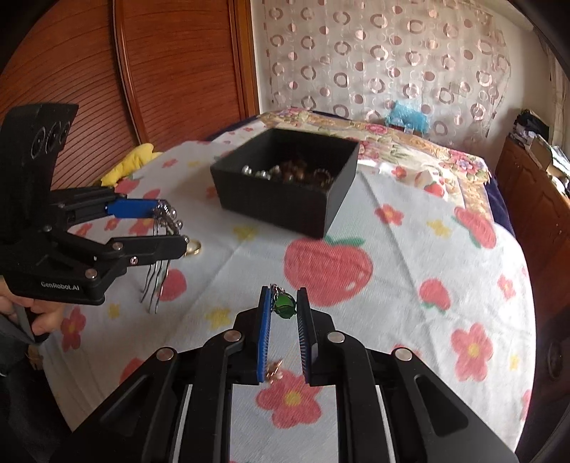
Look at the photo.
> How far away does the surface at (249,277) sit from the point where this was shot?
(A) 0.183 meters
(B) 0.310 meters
A
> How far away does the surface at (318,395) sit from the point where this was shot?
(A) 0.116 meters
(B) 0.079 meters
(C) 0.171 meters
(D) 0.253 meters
A
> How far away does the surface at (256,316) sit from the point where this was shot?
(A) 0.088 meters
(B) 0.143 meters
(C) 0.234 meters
A
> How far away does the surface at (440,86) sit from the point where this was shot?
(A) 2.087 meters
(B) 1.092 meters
B
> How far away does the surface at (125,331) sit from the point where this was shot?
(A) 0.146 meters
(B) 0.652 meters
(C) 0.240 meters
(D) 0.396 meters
A
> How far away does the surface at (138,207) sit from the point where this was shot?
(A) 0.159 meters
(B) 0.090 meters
A
